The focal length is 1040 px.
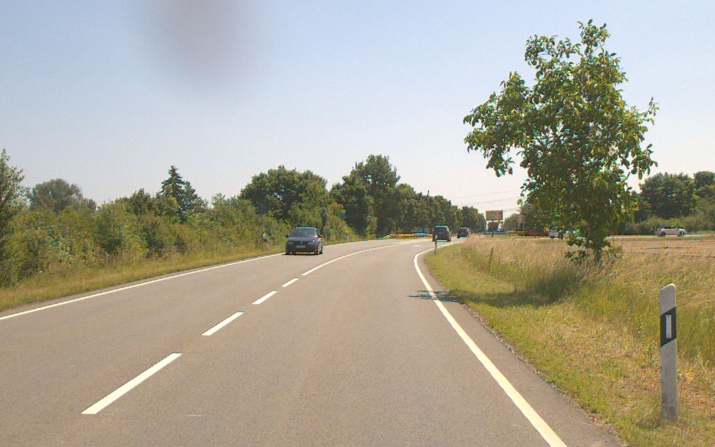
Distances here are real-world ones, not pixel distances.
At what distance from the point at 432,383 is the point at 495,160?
14.5m

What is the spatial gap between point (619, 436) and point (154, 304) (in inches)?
528

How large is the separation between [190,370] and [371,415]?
3196mm

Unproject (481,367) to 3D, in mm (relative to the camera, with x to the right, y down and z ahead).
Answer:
(1370, 1503, 11379)

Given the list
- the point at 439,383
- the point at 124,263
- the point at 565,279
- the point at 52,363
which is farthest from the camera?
the point at 124,263

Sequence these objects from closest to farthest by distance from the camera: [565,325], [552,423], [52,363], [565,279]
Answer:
1. [552,423]
2. [52,363]
3. [565,325]
4. [565,279]

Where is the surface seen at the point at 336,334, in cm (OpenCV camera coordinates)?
(-30, 150, 1474)

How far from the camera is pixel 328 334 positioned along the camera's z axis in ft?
48.3

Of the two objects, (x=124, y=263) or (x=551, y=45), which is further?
(x=124, y=263)

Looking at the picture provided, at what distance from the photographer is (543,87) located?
77.4 ft

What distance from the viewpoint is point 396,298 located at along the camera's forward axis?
2196 cm

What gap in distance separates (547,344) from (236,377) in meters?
5.13

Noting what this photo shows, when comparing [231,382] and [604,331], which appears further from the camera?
[604,331]

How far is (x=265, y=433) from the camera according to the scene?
7.77m

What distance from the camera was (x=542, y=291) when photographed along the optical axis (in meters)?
23.6

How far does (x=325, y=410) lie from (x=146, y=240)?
37963mm

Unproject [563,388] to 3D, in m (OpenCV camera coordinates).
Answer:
(2.00, 1.52, 10.01)

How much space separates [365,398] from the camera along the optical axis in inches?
364

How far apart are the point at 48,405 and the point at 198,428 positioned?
170cm

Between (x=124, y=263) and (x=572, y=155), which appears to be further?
(x=124, y=263)

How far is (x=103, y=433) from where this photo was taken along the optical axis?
7688 mm

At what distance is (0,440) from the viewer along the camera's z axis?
745cm

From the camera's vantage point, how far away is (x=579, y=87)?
902 inches
